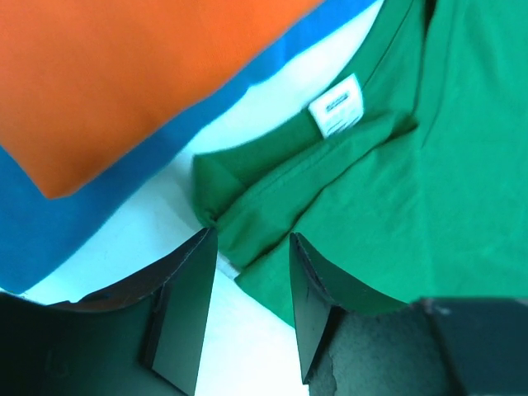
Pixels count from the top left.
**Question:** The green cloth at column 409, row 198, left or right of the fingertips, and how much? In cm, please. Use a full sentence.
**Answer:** The lateral shift required before the jaws line up with the green cloth at column 409, row 198 is 11.0cm to the right.

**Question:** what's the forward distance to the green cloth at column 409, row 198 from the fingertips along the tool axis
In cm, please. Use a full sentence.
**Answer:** In the gripper's forward direction, the gap from the tips to the green cloth at column 409, row 198 measures 6.9cm.

